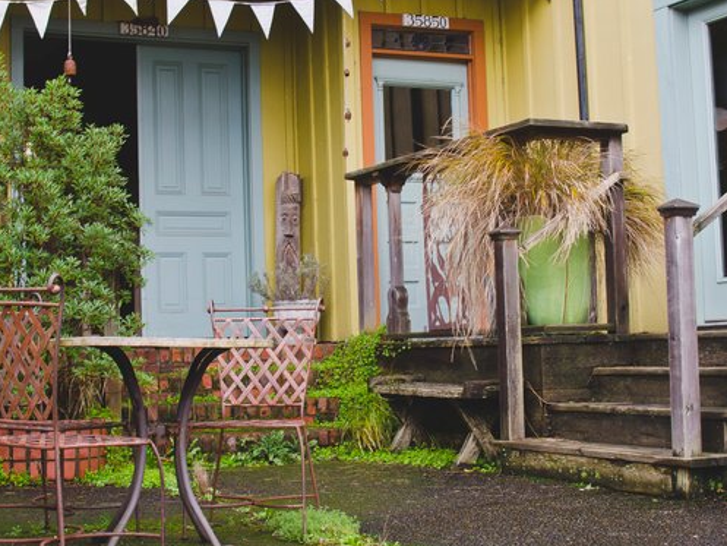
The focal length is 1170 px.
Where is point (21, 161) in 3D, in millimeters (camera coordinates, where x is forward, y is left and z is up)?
(6188, 1823, 592)

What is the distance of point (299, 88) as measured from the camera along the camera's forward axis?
359 inches

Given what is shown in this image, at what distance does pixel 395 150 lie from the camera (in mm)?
8865

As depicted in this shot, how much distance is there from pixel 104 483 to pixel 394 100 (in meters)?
4.17

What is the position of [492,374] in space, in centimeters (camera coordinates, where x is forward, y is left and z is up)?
(622, -68, -54)

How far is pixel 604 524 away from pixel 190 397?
1594 mm

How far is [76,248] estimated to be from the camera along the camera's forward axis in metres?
6.17

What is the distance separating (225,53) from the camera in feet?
30.0

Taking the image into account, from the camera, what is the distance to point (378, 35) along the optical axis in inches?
345

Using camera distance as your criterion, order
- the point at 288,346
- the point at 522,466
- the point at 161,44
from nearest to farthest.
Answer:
the point at 288,346
the point at 522,466
the point at 161,44

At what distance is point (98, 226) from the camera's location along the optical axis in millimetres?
6045

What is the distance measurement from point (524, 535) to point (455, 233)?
7.13ft

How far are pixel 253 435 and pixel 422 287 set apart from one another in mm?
2379

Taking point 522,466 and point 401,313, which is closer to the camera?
point 522,466

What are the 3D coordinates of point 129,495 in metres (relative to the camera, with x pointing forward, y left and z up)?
(3.83, 0.77, -0.73)

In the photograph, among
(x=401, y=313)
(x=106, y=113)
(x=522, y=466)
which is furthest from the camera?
(x=106, y=113)

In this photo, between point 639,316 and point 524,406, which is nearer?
point 524,406

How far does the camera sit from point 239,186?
29.7 ft

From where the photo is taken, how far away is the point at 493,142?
6.19m

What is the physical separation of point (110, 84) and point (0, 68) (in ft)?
16.9

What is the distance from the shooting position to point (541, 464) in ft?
18.0

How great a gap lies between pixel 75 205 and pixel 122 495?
1.62 meters

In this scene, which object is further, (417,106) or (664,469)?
(417,106)
